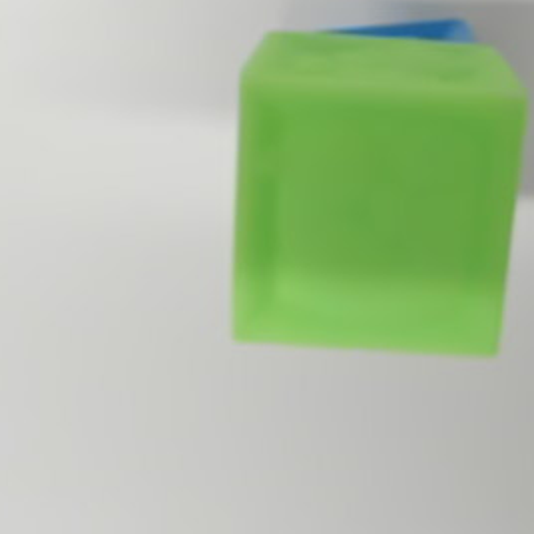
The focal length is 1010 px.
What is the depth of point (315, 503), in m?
0.331
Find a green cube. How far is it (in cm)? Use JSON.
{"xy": [379, 142], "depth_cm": 18.7}
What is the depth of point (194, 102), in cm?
29.2
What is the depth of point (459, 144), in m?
0.188
